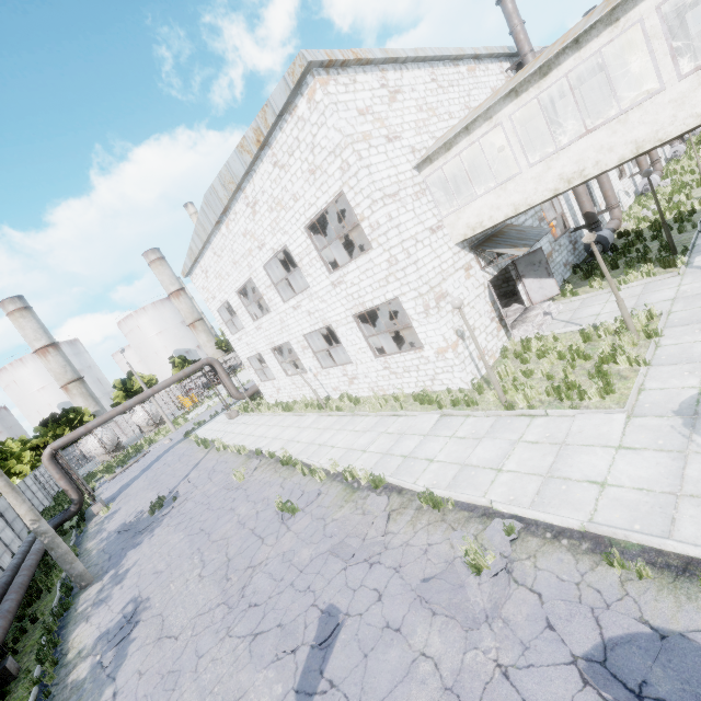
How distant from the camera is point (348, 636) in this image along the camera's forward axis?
602 centimetres

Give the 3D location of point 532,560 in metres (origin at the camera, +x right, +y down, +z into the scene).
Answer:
(2.92, 3.36, 5.61)

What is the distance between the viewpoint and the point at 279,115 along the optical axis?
1159cm

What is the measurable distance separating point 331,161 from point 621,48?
8.85 meters

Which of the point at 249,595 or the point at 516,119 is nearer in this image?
the point at 249,595

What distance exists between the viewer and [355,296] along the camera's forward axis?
45.4 ft

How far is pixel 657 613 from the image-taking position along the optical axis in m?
4.25

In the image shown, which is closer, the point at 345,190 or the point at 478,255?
the point at 345,190

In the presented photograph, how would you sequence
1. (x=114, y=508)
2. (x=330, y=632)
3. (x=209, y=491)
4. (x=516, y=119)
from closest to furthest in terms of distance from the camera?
(x=330, y=632), (x=516, y=119), (x=209, y=491), (x=114, y=508)

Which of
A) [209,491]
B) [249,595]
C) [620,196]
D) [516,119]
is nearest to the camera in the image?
[249,595]

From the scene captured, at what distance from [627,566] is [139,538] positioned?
17302 mm

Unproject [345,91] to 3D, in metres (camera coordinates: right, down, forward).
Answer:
(-0.15, -7.96, 10.77)

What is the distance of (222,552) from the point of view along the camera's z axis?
10.6 m

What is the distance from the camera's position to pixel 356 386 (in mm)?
17109

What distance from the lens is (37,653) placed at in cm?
998

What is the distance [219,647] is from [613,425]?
369 inches

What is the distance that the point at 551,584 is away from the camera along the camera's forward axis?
16.9 feet

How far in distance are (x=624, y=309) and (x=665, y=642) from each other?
792 cm

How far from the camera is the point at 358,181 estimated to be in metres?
11.0

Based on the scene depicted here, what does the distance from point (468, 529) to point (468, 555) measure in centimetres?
102

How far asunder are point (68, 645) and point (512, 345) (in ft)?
56.5

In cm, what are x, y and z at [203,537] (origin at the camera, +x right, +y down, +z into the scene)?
(-513, 650, 1220)

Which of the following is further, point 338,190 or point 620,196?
point 620,196
